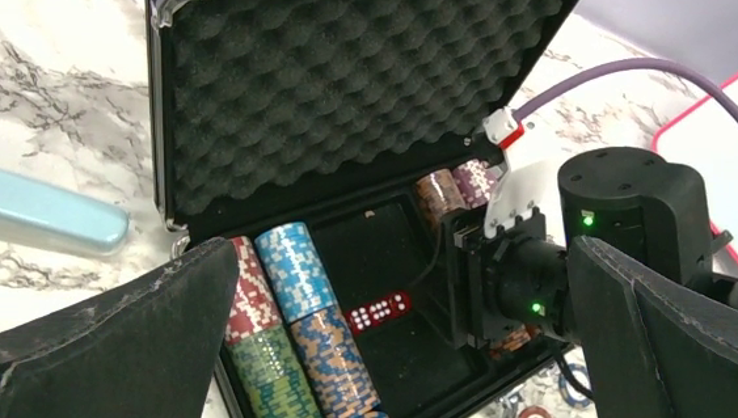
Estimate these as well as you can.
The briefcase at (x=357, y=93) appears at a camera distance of 15.5 in.
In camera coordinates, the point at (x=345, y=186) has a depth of 18.3 in.
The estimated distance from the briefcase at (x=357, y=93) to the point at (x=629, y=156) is 7.4 in.
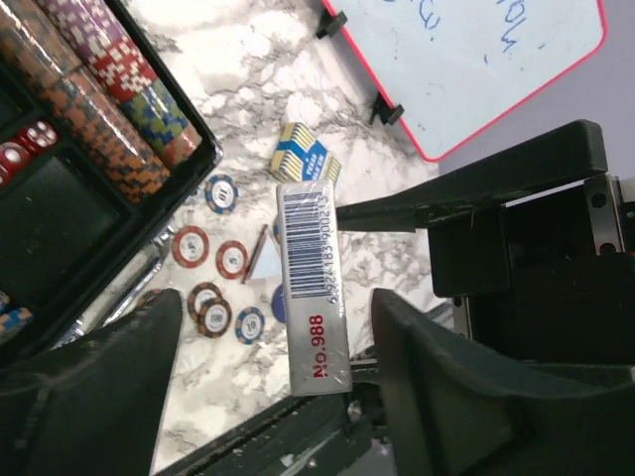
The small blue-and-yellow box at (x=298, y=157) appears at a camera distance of 19.1 in.
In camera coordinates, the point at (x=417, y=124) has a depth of 25.3 in.
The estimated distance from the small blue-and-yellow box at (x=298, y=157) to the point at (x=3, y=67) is 11.2 in.
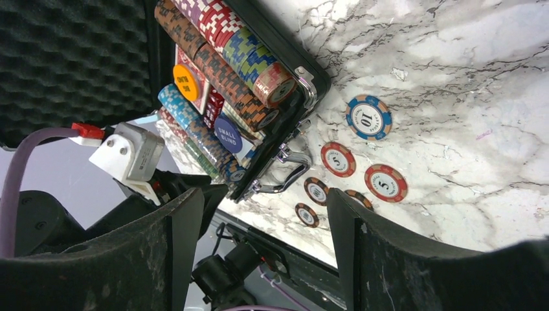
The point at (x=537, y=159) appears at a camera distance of 6.4 in.
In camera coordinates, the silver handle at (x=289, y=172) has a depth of 14.2 in.
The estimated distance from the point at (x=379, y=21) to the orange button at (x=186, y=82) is 9.7 in.
